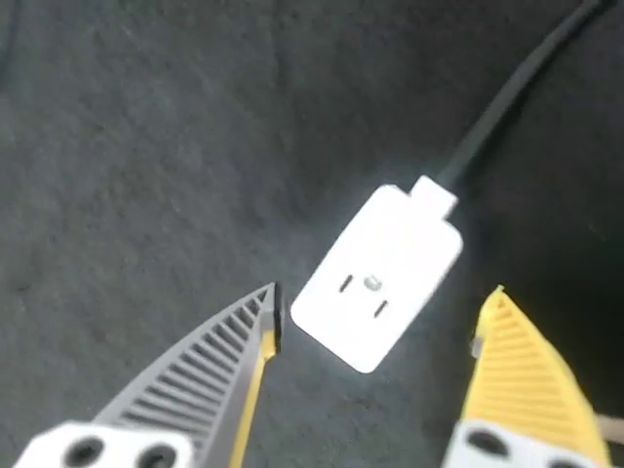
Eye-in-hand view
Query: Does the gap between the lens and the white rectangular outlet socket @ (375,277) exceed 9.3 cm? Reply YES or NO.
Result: YES
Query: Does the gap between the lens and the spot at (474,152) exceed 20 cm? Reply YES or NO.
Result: NO
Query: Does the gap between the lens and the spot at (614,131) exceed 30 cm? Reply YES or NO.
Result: NO
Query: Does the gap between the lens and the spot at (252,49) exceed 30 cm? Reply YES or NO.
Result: NO
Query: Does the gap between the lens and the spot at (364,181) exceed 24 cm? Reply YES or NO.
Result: NO
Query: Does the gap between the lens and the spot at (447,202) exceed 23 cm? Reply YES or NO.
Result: NO
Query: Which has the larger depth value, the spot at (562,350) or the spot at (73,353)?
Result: The spot at (73,353)
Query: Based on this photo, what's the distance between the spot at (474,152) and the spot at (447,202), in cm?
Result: 1.6 cm
